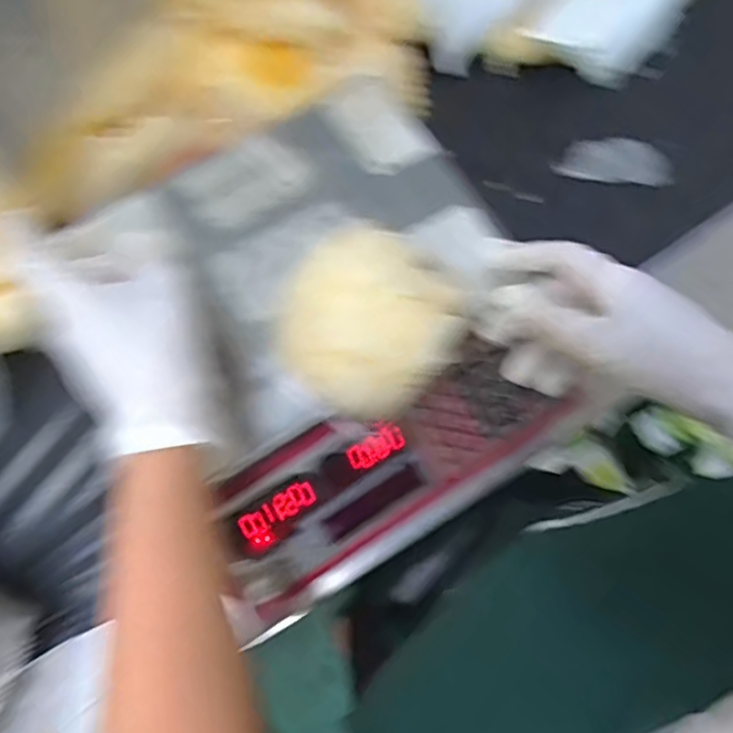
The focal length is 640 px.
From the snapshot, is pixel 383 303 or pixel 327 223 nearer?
pixel 383 303

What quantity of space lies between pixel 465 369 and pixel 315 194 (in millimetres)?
171

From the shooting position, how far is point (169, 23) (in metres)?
0.49

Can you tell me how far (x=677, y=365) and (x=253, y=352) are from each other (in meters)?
0.26

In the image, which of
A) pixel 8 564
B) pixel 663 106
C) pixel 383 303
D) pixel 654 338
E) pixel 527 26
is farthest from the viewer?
pixel 663 106

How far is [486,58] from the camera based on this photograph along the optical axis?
616 mm

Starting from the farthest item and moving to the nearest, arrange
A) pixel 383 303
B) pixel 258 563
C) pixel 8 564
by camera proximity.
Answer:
pixel 8 564
pixel 258 563
pixel 383 303

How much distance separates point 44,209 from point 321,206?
209mm

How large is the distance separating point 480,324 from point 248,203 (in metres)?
0.19

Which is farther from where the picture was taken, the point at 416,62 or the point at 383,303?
the point at 416,62

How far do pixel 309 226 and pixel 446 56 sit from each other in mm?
274

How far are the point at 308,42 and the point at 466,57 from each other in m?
0.16

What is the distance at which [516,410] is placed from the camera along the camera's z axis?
48.5 cm

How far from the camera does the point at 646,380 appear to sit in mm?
340

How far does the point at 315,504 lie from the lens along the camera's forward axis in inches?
17.97

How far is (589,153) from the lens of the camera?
1.974 feet

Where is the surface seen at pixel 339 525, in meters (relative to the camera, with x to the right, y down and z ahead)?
(-0.019, 0.115, 0.461)

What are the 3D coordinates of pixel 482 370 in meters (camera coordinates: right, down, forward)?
(0.086, 0.003, 0.476)

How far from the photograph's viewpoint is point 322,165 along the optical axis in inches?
18.70

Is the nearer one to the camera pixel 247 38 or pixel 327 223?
pixel 327 223

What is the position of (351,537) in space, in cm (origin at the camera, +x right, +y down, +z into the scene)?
(-1.1, 12.5, 46.5)

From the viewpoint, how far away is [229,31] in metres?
0.52

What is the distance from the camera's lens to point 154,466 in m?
0.33
